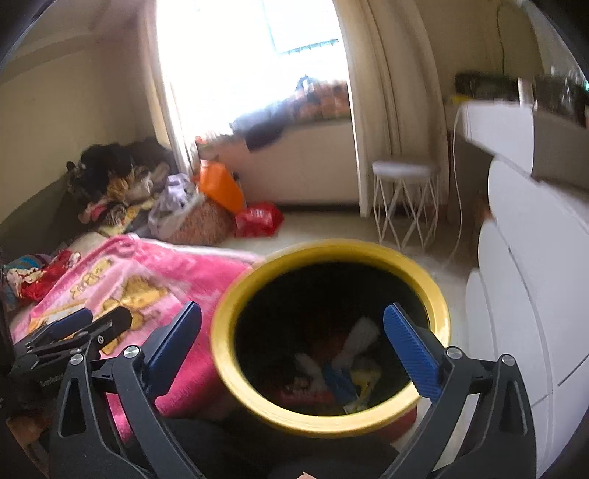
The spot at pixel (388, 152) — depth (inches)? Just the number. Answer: 43.8
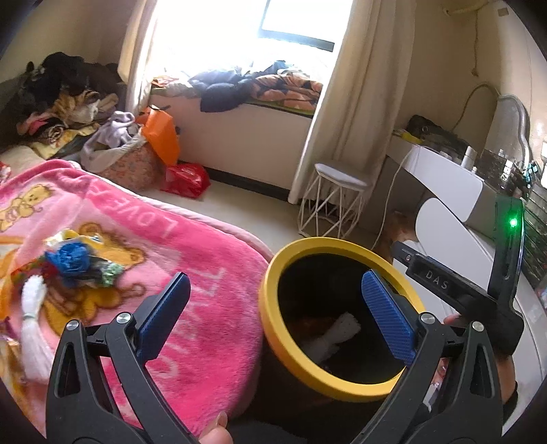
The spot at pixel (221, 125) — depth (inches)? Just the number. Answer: 55.1
